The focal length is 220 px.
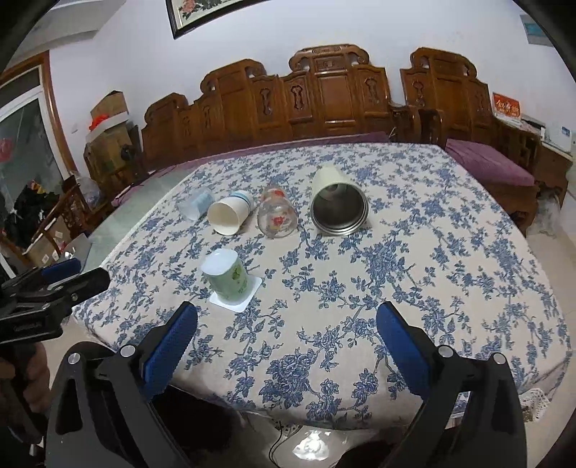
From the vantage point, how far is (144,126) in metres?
1.635

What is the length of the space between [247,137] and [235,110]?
0.234 metres

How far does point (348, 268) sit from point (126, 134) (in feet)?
7.744

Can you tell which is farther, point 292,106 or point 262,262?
point 292,106

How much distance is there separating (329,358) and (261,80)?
1.620 metres

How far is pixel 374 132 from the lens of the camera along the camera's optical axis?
47.03 inches

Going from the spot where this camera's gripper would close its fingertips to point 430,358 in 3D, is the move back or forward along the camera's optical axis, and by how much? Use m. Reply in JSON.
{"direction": "back", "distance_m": 0.066}

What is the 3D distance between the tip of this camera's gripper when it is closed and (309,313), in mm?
138

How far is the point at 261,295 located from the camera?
291 mm

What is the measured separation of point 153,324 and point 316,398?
10.05 inches

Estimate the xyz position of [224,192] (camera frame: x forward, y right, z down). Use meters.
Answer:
(0.586, -0.171, -0.139)

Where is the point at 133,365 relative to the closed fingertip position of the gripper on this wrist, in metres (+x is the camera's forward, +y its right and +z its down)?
(-0.070, -0.059, 0.010)

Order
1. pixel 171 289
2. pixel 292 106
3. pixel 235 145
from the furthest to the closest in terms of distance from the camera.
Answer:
1. pixel 235 145
2. pixel 292 106
3. pixel 171 289

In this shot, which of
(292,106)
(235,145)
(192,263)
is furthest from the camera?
(235,145)

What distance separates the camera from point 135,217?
0.646 m

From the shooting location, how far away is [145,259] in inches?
16.48

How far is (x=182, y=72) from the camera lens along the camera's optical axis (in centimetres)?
126.8

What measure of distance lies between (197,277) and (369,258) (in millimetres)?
271

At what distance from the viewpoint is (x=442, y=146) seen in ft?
2.283

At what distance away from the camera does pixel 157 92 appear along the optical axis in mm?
1402

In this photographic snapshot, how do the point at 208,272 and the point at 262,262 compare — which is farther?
the point at 262,262

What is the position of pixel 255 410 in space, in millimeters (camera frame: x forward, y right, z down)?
(180, -33, 173)

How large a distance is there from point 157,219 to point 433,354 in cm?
66.8

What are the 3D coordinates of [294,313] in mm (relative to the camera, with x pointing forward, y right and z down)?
(260, 9, 86)

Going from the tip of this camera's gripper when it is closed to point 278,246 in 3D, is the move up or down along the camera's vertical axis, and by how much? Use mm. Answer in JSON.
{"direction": "up", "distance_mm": 30}

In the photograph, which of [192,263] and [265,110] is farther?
[265,110]

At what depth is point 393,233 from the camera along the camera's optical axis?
0.332 metres
